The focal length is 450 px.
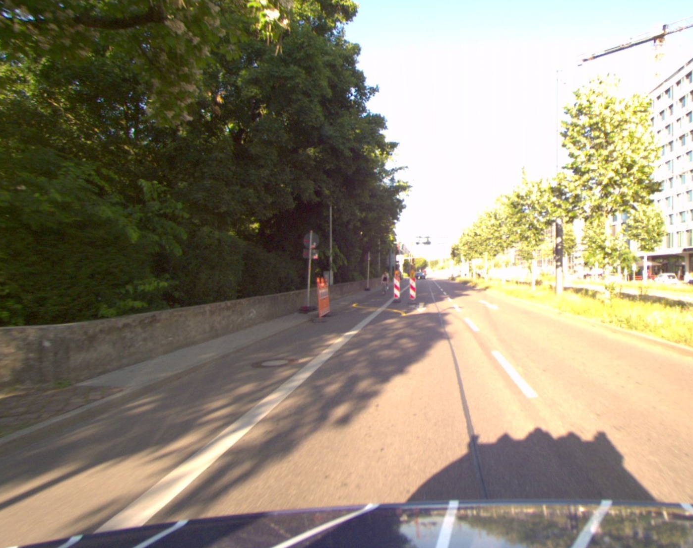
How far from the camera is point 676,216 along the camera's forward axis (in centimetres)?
5801

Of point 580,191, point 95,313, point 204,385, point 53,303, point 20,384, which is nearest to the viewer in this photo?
point 20,384

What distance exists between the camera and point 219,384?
25.3ft

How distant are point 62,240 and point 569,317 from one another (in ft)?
38.6

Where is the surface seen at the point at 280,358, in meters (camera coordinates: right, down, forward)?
(-1.17, 1.67, 9.47)

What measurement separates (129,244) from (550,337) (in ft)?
29.2

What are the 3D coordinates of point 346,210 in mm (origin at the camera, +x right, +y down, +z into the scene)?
(189, -2830, 20688)

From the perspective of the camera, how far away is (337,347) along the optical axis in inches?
406

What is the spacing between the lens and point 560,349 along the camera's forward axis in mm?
8245

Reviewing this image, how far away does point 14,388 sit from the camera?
22.4 ft

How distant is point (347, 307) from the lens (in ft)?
72.3

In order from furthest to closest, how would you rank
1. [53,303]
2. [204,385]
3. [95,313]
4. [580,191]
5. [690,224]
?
1. [690,224]
2. [580,191]
3. [95,313]
4. [53,303]
5. [204,385]

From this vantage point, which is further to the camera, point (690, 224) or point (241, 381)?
point (690, 224)

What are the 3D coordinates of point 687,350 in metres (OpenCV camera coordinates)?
(5.84, 1.32, 6.63)

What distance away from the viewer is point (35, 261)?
327 inches

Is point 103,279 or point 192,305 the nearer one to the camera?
point 103,279

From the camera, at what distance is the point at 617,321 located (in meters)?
10.3

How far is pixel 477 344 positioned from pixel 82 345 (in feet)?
22.1

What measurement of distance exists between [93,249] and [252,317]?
4.88 m

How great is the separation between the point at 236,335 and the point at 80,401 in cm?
574

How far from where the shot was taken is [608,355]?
7.32m

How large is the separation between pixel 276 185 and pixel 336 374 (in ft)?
31.4

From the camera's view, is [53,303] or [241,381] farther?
[53,303]
